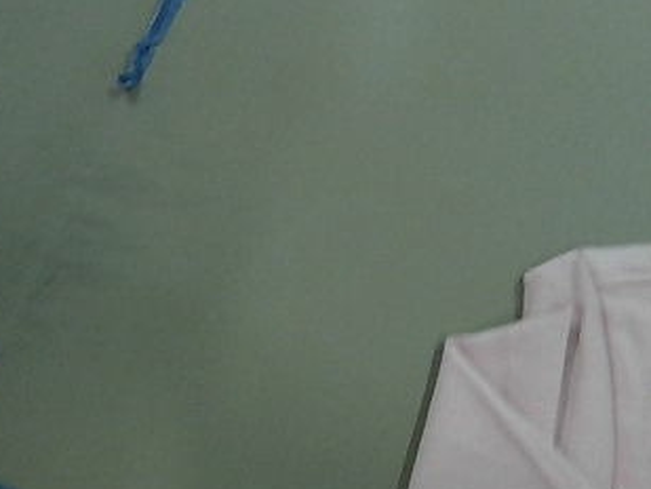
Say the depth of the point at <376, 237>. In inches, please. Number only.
14.0
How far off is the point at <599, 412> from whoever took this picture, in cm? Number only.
33.5
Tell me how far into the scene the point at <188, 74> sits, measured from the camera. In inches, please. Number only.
14.9
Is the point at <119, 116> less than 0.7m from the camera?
Yes
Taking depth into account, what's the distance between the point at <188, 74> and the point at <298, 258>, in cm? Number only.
8.6
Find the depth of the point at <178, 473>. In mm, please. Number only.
309
